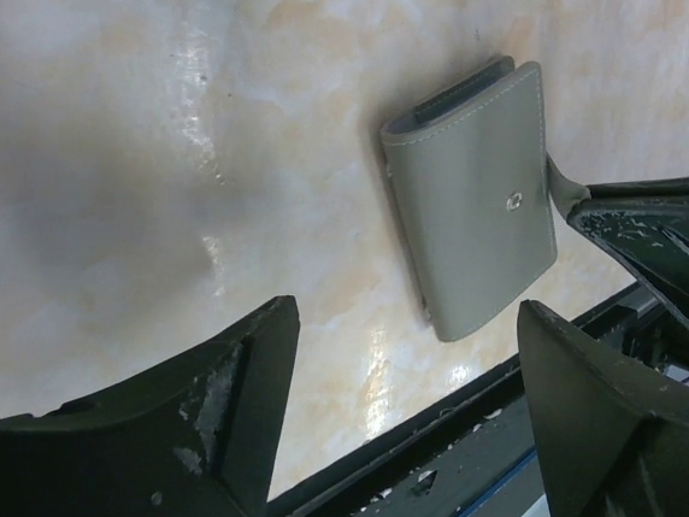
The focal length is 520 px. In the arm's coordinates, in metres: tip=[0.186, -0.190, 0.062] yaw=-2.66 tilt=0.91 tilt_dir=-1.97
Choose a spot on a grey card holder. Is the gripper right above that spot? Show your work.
Grey card holder: at (471, 170)
Spot straight below the gripper: (302, 266)
Error right in the picture ≈ 0.062 m
Error up in the picture ≈ 0.028 m
Picture right, in the arm's axes = (cos(yaw), sin(yaw)) = (cos(-2.66), sin(-2.66)) = (-0.886, -0.463)
Picture up, in the arm's axes = (-sin(yaw), cos(yaw)) = (0.463, -0.886)
Move = error right · picture right + error up · picture up = 0.062 · (-0.886, -0.463) + 0.028 · (0.463, -0.886) = (-0.042, -0.054) m
Goal = tip + move = (0.186, -0.190) + (-0.042, -0.054) = (0.144, -0.244) m
Distance to move = √((-0.042)² + (-0.054)²) = 0.068 m
Lined up (within 0.02 m)? 0.068 ≥ 0.02, so no
